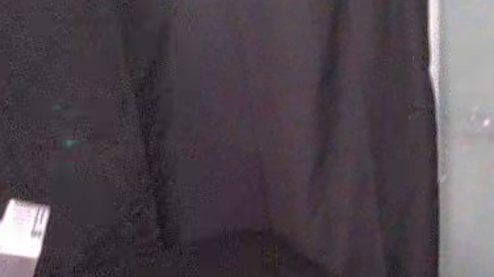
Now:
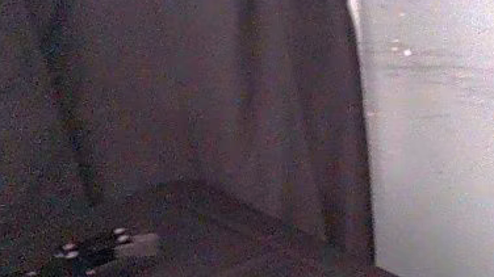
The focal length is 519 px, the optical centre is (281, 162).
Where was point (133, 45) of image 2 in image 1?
[218, 98]
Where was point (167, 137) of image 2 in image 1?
[241, 186]
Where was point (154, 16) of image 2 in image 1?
[240, 72]
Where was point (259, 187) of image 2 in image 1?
[325, 240]
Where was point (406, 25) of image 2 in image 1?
[487, 95]
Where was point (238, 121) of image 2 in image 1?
[311, 175]
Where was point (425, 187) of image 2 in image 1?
out of view
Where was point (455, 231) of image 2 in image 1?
out of view
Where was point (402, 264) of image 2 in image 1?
out of view
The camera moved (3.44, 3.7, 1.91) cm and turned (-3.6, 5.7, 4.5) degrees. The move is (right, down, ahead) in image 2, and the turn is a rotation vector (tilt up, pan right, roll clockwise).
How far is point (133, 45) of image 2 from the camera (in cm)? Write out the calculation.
Same point in image 1: (218, 98)
Lens distortion: small
Without the rotation = (218, 98) rotated by (3.6, -5.7, -4.5) degrees = (158, 71)
Disparity in y = 71 - 45 = 26 px
Pixels from centre = 71 - 162 = -91 px
Depth = (focal length * move down - pixels from centre * move ahead) / disparity = (519 * 3.7 - (-91) * 1.91) / 26 = (1920.3 - (-173.81)) / 26 = 2094.11 / 26 = 80.5 cm
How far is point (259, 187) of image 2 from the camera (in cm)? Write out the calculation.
Same point in image 1: (325, 240)
Lens distortion: small
Without the rotation = (325, 240) rotated by (3.6, -5.7, -4.5) degrees = (278, 205)
Disparity in x = 278 - 259 = 19 px
Pixels from centre = 278 - 281 = -3 px
Depth = (focal length * move right - pixels from centre * move ahead) / disparity = (519 * 3.44 - (-3) * 1.91) / 19 = (1785.36 - (-5.73)) / 19 = 1791.09 / 19 = 94.3 cm
